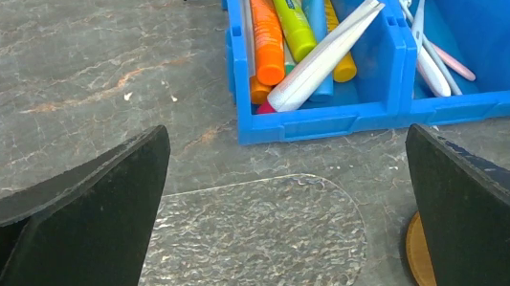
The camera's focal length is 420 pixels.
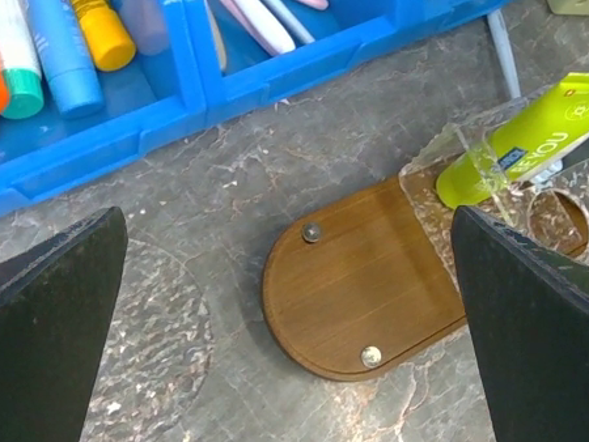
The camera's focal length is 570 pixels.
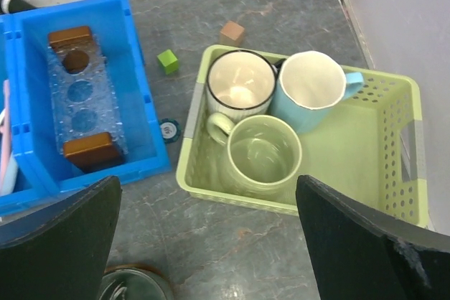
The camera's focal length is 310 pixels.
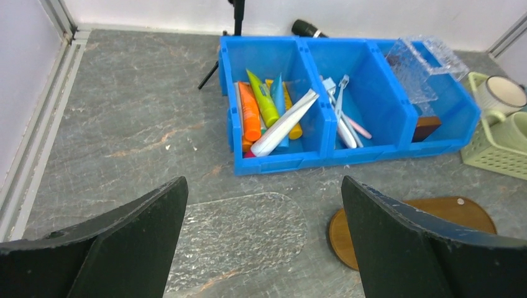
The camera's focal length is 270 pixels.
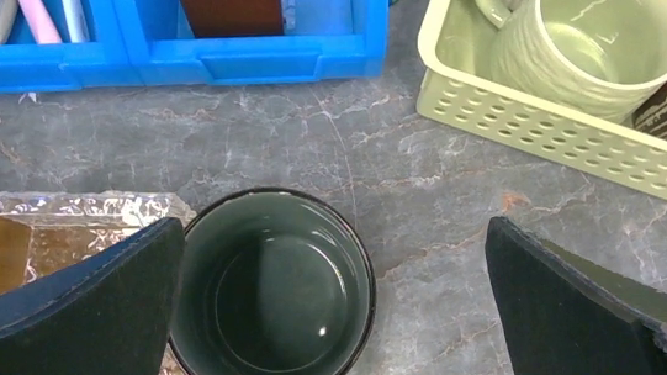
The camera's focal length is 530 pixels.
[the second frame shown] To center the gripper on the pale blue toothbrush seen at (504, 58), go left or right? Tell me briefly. For the pale blue toothbrush seen at (504, 58), it's right.
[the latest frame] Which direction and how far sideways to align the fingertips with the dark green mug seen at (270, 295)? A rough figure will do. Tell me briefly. 4 cm to the left, more or less.
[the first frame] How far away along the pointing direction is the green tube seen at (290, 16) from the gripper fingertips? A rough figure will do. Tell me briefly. Something like 25 cm.
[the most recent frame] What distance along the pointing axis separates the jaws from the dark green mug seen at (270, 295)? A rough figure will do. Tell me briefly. 5 cm along the approach axis.
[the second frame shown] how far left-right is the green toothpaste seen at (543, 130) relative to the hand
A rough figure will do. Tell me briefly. Maybe 12 cm to the right.
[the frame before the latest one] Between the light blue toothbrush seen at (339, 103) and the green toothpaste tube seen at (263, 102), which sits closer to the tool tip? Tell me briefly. It's the green toothpaste tube that's closer.
